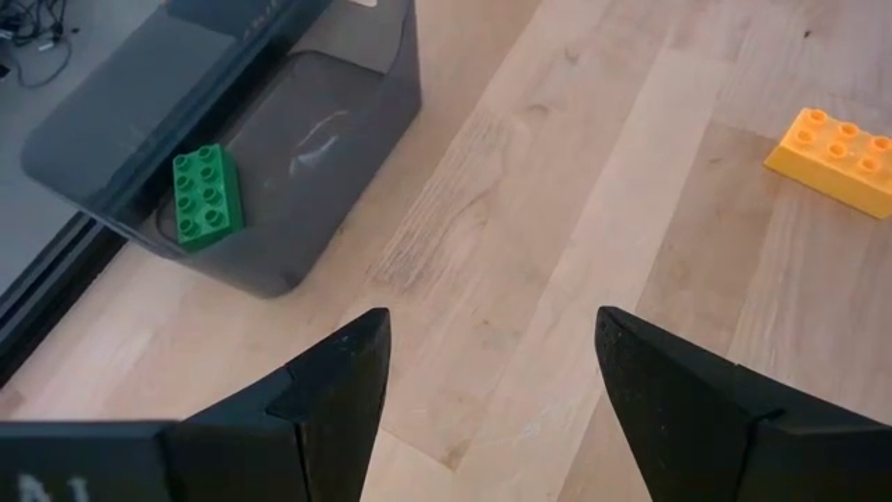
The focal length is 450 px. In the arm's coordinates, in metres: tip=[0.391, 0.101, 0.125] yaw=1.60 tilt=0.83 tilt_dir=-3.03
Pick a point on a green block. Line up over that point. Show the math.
Green block: at (206, 195)
Spot straight below the gripper: (494, 411)
Gap right in the picture ≈ -0.163 m
Gap up in the picture ≈ 0.119 m
Picture right, in the arm's axes = (cos(yaw), sin(yaw)) = (cos(1.60), sin(1.60)) = (-0.029, 1.000)
Picture up, in the arm's axes = (-sin(yaw), cos(yaw)) = (-1.000, -0.029)
Move = gap right × picture right + gap up × picture up = -0.163 × (-0.029, 1.000) + 0.119 × (-1.000, -0.029) = (-0.114, -0.166) m
New position = tip + move = (0.391, 0.101) + (-0.114, -0.166) = (0.277, -0.065) m
Distance to move = √((-0.114)² + (-0.166)²) = 0.201 m
Already lined up (within 0.02 m)? 0.201 ≥ 0.02, so no
